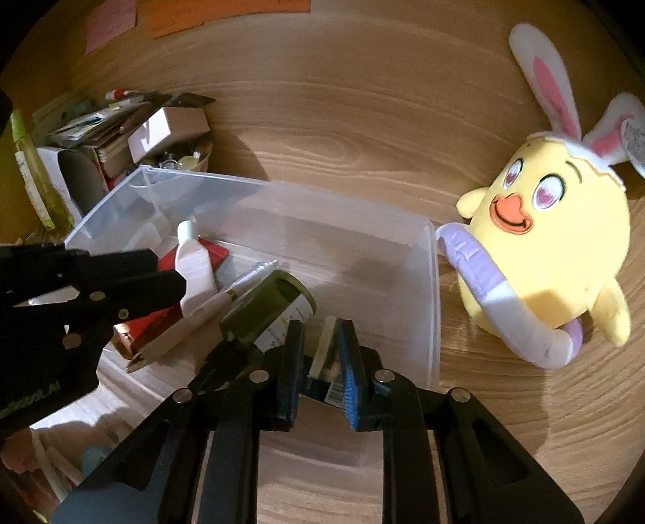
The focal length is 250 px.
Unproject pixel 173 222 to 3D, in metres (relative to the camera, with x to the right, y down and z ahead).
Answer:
(-0.149, -0.047, 0.224)

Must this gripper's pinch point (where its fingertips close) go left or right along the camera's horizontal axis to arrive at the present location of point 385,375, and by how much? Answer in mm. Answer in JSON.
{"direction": "right", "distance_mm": 22}

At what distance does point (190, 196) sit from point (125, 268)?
105 mm

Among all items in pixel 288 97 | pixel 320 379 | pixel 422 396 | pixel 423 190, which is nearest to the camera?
pixel 422 396

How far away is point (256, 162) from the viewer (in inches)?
10.93

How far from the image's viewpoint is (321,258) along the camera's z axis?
21.1 centimetres

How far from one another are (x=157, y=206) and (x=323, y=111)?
0.19 m

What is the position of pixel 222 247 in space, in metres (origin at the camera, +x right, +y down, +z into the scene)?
(-0.090, -0.019, 0.224)

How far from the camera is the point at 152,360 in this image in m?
0.12

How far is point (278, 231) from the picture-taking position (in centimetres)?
19.9

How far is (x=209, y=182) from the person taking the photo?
175 mm

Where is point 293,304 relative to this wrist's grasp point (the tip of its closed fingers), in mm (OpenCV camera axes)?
(-16, -14, 21)

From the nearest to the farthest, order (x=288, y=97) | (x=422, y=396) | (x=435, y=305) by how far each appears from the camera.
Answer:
1. (x=422, y=396)
2. (x=435, y=305)
3. (x=288, y=97)

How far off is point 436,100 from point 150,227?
0.30 metres

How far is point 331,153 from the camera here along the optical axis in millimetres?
249

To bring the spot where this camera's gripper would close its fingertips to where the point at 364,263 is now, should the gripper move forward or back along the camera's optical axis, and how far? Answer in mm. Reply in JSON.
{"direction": "forward", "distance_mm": 71}

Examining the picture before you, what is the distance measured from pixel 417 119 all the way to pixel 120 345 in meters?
0.31

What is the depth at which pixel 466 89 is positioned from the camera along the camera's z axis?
15.3 centimetres

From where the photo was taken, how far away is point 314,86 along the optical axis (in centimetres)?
19.6

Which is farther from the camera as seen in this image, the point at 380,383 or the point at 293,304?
the point at 293,304

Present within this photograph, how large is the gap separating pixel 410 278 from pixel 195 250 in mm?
174

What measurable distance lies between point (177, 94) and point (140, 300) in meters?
0.28

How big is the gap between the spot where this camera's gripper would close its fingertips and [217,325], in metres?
0.08

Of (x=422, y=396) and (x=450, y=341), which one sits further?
(x=450, y=341)

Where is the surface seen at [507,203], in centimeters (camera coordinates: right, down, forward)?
(13.6, -4.6, 13.6)

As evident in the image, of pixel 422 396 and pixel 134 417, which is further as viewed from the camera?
pixel 134 417

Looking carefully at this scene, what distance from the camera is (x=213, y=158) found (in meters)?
0.28
